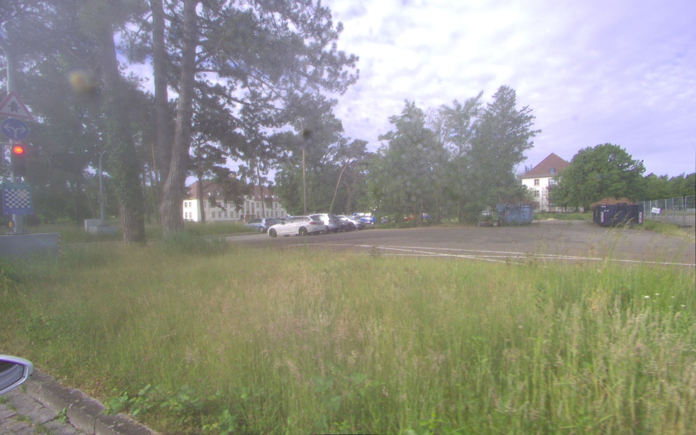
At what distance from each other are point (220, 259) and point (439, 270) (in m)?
5.26

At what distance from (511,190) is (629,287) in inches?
3250

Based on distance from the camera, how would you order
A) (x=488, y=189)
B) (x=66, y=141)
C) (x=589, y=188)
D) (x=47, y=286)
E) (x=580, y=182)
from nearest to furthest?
(x=47, y=286) → (x=488, y=189) → (x=66, y=141) → (x=589, y=188) → (x=580, y=182)

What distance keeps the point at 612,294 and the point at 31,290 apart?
863 cm

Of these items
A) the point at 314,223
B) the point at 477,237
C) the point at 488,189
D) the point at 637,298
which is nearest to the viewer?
the point at 637,298

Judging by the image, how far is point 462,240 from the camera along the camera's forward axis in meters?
15.0

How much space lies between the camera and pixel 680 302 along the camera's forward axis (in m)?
3.33

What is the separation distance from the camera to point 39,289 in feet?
20.2

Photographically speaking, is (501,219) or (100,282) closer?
(100,282)

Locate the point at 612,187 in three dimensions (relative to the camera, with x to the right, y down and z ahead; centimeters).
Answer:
(4716, -626, 6352)

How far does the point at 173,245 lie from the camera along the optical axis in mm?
10167

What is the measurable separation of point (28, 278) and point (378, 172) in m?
27.0

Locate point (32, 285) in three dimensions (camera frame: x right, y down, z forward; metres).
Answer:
(-5.61, 1.04, 6.32)

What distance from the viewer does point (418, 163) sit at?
30555 mm

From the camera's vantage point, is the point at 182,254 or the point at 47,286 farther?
the point at 182,254

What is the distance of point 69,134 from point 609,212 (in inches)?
1804

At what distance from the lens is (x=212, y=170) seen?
44303mm

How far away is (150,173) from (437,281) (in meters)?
81.5

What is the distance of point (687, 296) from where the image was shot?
4151 millimetres

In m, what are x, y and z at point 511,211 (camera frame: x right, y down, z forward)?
(13.20, -1.01, 28.77)

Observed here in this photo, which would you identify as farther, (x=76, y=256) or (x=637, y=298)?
(x=76, y=256)

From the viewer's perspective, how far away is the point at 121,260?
916 centimetres

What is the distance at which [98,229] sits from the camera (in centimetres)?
2654
